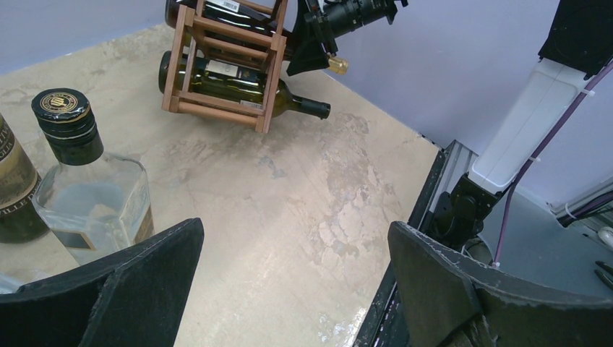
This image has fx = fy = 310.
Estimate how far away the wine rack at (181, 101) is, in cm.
36.4
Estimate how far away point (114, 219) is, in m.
0.255
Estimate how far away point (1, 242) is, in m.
0.373
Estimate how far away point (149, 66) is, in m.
0.627
